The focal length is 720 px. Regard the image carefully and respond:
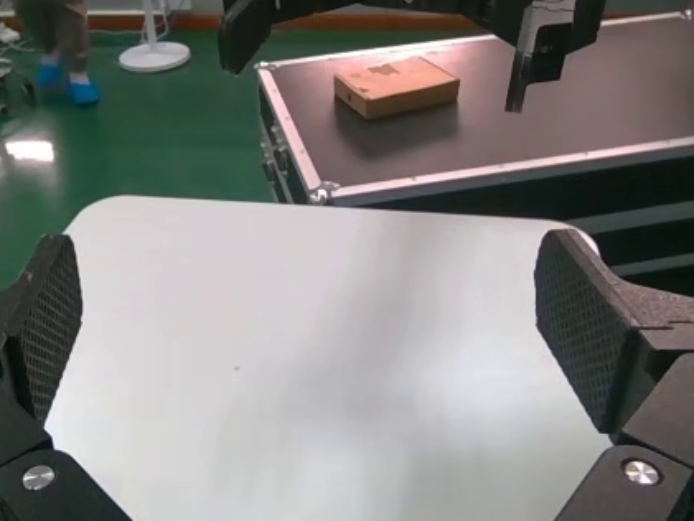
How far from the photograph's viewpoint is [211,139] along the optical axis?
274.8 centimetres

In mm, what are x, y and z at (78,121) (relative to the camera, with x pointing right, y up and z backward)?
(-1089, 564, -2775)

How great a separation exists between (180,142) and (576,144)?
163.6cm

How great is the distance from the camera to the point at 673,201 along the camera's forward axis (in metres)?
1.57

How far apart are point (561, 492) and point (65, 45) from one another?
2.85 metres

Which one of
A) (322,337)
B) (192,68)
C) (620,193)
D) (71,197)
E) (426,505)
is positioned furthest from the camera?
(192,68)

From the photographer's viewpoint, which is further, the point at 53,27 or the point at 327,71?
the point at 53,27

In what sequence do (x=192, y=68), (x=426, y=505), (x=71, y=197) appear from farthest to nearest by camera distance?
(x=192, y=68), (x=71, y=197), (x=426, y=505)

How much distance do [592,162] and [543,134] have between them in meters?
0.13

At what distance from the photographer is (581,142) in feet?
4.94

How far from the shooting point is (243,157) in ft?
8.67

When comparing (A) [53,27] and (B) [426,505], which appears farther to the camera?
(A) [53,27]

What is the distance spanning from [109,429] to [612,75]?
160.1 centimetres

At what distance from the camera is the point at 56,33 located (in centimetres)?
279.4

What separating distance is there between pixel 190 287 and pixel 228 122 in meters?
2.25

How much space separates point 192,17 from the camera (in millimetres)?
3637

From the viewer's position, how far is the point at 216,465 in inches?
21.27

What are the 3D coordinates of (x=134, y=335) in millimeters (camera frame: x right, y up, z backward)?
(-200, -70, -658)

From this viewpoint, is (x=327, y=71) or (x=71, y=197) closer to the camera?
(x=327, y=71)

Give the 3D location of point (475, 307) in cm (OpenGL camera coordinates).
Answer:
(11.6, -4.2, -68.4)

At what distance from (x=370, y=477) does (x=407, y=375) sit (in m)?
0.11

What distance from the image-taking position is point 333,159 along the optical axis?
1.46 m

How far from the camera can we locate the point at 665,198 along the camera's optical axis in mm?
1563
